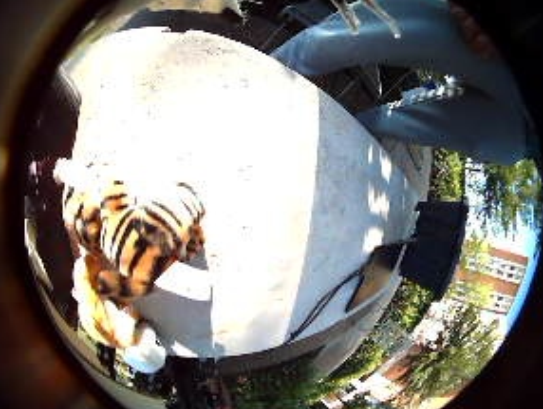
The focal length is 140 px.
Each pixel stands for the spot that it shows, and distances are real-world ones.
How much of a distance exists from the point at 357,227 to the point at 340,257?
7.8 centimetres

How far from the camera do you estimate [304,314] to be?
0.277 m

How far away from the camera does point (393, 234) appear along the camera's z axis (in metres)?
0.420

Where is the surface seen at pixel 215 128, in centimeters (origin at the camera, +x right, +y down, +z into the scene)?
(-6.6, -8.6, 14.6)

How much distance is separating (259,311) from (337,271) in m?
0.182

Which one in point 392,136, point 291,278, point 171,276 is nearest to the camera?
point 171,276

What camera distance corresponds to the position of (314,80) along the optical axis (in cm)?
72.2

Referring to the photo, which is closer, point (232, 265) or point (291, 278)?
point (232, 265)

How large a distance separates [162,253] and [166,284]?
0.020m

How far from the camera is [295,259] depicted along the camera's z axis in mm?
225

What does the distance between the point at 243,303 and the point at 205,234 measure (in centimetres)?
13.2

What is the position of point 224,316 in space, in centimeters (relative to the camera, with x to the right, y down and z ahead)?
(-7.9, 18.6, 19.6)

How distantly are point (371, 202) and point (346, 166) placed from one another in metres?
0.134

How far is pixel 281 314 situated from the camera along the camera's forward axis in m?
0.246

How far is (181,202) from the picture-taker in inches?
4.07

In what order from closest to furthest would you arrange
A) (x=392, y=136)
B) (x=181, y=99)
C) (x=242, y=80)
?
(x=181, y=99) < (x=242, y=80) < (x=392, y=136)

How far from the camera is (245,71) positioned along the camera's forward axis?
14.3cm

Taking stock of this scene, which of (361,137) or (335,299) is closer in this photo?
(361,137)

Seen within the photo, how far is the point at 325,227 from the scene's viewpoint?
0.792 feet

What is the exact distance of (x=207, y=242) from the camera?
6.50 inches

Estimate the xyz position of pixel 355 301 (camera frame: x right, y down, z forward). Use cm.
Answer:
(26.3, 31.6, 36.1)

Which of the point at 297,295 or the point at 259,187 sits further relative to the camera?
the point at 297,295

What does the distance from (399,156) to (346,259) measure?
1687mm
